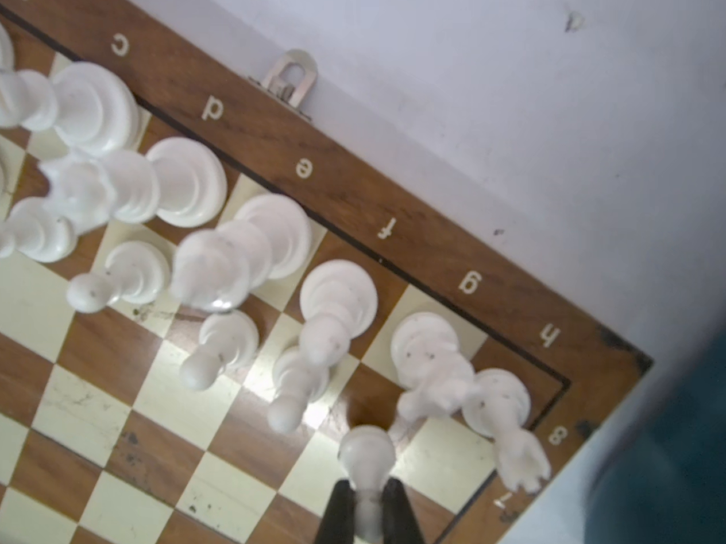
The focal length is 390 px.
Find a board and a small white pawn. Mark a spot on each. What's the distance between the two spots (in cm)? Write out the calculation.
Board: at (20, 424), depth ≈ 12.2 cm
Small white pawn: at (227, 331), depth ≈ 10.1 cm
Difference across the image ≈ 7.9 cm
Depth difference = 12.2 − 10.1 = 2.1 cm
Distance = √(difference across the image² + depth difference²) = √(7.9² + 2.1²) = 8.2 cm
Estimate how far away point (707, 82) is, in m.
0.100
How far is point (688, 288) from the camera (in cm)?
11.4
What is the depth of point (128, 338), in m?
0.112
